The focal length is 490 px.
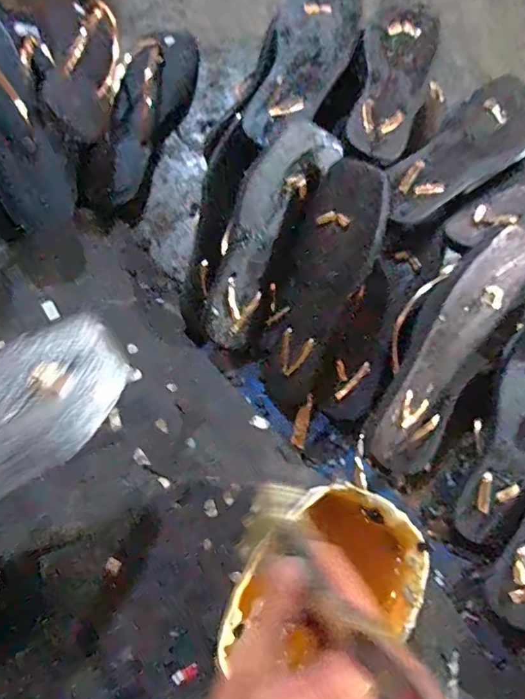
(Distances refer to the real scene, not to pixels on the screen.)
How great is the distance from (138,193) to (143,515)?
1.276 ft

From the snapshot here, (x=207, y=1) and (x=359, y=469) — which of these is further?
(x=207, y=1)

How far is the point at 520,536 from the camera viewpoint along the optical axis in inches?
18.60

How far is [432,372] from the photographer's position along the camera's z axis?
475 millimetres

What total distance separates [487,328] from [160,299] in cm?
35.2

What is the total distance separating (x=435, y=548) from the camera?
1.619ft

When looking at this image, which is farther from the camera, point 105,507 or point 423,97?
point 423,97

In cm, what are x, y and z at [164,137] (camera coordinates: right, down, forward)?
(-12.4, -26.0, 64.7)

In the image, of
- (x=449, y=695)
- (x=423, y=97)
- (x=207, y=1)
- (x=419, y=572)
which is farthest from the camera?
(x=207, y=1)

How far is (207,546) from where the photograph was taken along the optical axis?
1.566 ft

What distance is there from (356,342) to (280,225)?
0.478 feet

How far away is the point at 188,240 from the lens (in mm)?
610

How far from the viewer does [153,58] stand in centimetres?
64.1

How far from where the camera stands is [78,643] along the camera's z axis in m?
0.43

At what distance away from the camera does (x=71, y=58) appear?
570 millimetres

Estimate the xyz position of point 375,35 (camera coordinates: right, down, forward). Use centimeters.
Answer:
(12.5, -34.6, 60.1)

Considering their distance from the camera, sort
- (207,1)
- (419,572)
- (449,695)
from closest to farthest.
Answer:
1. (419,572)
2. (449,695)
3. (207,1)

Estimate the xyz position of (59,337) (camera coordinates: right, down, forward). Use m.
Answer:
(-0.155, -0.007, 0.371)

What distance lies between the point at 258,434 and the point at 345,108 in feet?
1.17

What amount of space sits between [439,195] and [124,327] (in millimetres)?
365

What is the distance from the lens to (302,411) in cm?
52.7

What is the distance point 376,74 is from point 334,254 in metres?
0.21

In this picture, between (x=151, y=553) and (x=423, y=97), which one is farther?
(x=423, y=97)
